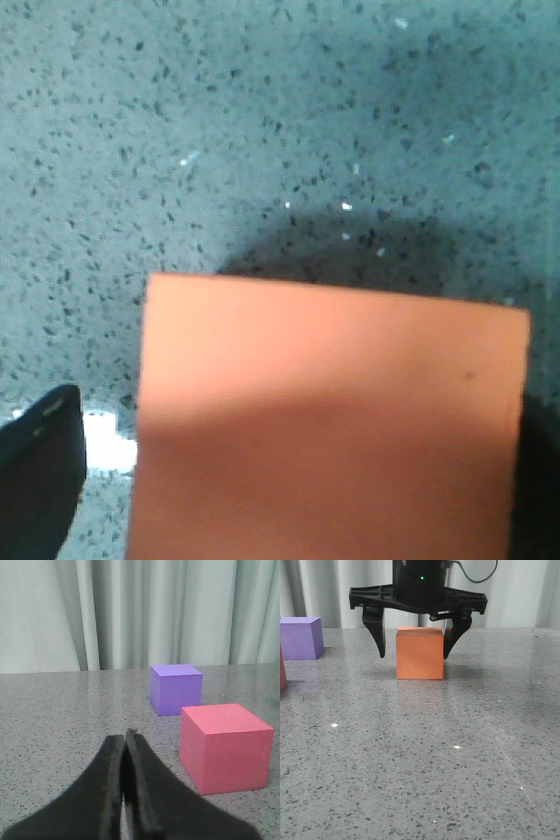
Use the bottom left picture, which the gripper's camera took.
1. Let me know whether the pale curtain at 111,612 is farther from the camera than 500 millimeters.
Yes
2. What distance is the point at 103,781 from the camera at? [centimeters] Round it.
8 centimeters, roughly.
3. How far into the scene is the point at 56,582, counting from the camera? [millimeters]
Estimated at 569 millimeters.
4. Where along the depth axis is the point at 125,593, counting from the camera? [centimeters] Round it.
Somewhere near 61 centimeters.
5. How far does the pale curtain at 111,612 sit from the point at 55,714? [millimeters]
Roughly 305 millimeters in a straight line.
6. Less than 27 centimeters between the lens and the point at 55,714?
No
